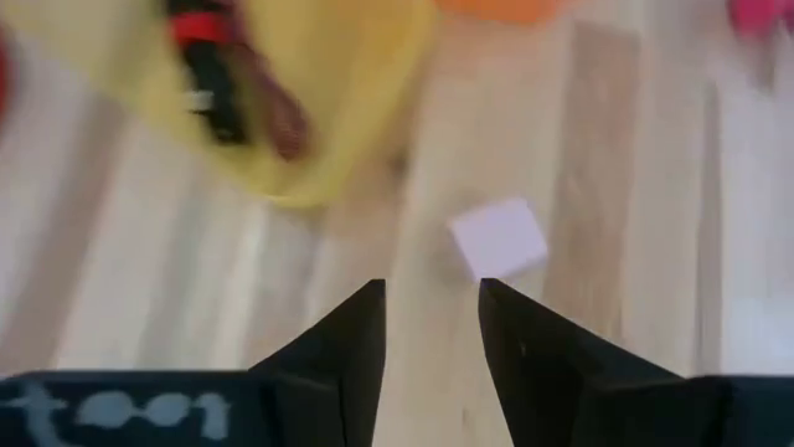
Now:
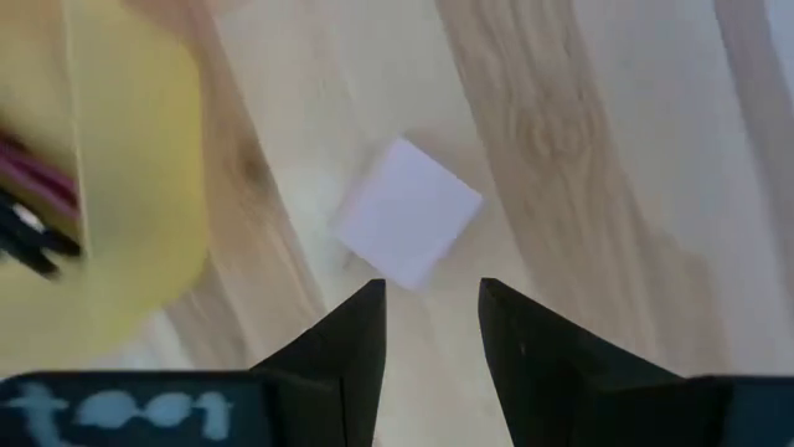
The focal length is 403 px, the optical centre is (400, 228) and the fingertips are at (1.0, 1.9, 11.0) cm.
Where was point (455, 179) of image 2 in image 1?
[538, 230]
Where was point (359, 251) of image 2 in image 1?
[465, 246]
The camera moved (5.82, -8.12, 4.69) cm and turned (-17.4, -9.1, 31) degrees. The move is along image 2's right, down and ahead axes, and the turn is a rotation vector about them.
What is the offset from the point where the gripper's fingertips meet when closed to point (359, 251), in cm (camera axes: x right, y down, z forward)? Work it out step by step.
Match in image 1: (465, 246)
Lens distortion: small
With the camera's turn undone = (465, 246) rotated by (17.4, 9.1, -31) degrees = (501, 67)
Shift in y = 67 - 251 = -184 px
Pixels from centre = 67 - 228 = -161 px
Depth = (focal length * move down - pixels from centre * move ahead) / shift = (403 * (-8.12) - (-161) * 4.69) / (-184) = (-3272.36 - (-755.09)) / (-184) = -2517.27 / (-184) = 13.7 cm
Right of the camera = (x - centre x) * depth / focal length = (359 - 400) * 13.7 / 403 = -1.4 cm
Down from the camera = (y - centre y) * depth / focal length = (251 - 228) * 13.7 / 403 = 0.8 cm
Offset = (right, down, depth) - fingertips = (-1.4, 0.8, 13.7) - (1.0, 1.9, 11.0) = (-2.4, -1.1, 2.7) cm
Would closing now pinch that exact spot? no
